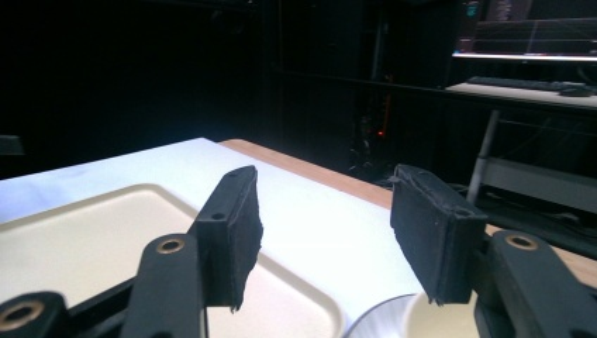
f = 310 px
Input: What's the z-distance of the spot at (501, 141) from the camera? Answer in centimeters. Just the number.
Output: 161.3
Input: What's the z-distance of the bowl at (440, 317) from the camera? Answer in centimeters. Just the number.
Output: 19.1
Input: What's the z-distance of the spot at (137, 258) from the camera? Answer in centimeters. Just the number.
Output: 32.5
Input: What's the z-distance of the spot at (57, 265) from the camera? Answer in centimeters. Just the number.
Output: 31.1
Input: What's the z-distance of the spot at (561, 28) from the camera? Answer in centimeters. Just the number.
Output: 123.2
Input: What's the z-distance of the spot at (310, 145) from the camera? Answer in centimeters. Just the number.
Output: 174.9
